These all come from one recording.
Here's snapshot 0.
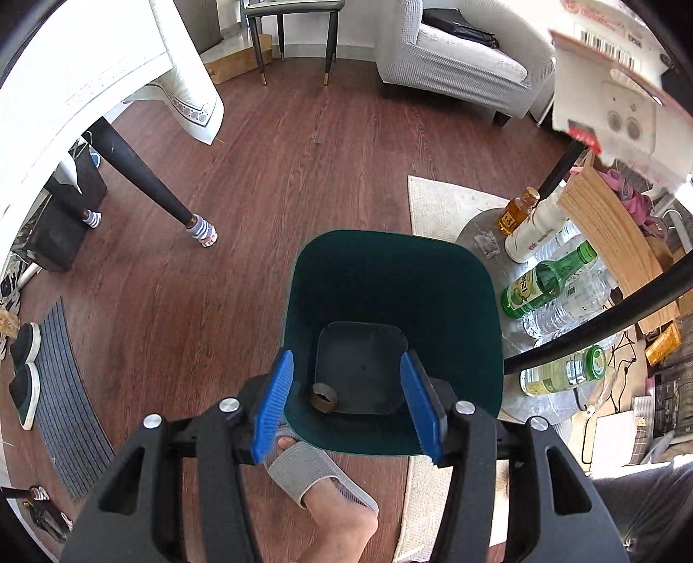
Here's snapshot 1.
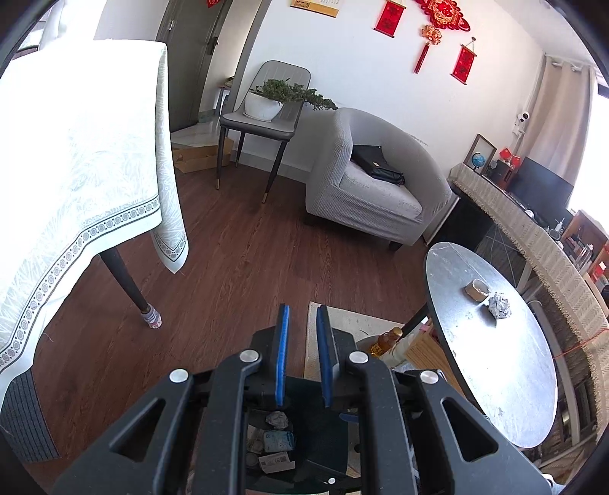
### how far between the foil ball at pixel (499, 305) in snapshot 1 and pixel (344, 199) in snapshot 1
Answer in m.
About 0.891m.

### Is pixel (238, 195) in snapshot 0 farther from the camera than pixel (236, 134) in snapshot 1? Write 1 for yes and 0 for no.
0

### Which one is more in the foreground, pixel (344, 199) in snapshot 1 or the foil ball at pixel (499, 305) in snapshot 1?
The foil ball at pixel (499, 305) in snapshot 1.

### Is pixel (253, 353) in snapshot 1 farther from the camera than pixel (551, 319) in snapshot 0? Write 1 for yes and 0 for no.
0

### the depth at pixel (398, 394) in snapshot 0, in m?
About 0.469m.

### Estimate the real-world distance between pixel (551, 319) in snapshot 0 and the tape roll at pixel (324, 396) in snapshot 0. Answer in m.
About 0.414m.

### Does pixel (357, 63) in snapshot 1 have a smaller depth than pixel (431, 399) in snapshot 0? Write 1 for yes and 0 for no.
0

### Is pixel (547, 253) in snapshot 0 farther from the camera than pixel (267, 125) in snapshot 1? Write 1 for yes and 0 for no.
0

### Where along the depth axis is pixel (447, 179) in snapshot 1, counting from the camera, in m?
About 1.553m.

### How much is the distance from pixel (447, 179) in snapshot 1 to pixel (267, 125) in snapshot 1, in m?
About 1.429m.

